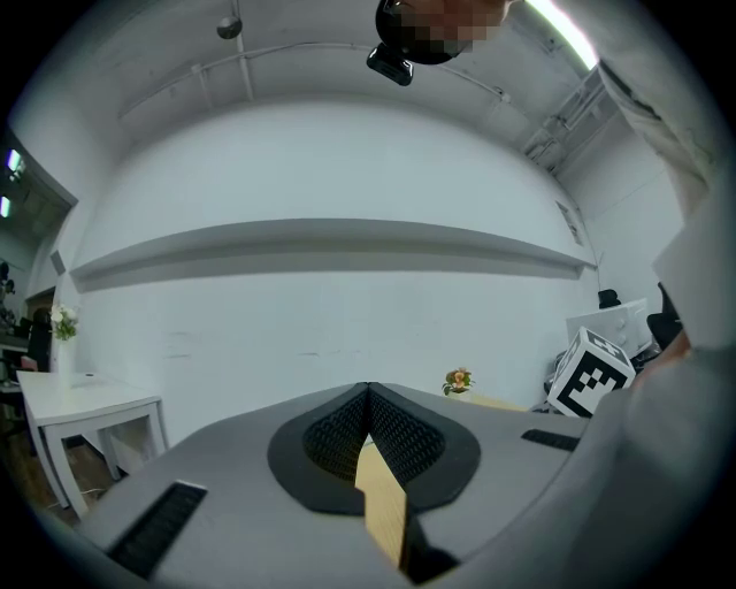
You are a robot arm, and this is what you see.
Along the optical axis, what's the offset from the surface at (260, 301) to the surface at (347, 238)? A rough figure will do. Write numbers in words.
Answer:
five inches
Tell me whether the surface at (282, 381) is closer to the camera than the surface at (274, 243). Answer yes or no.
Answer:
yes
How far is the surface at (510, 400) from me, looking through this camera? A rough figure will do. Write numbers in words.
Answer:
thirty inches
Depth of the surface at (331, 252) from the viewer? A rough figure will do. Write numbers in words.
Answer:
twenty-nine inches
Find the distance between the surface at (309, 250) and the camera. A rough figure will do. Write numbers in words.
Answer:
twenty-nine inches
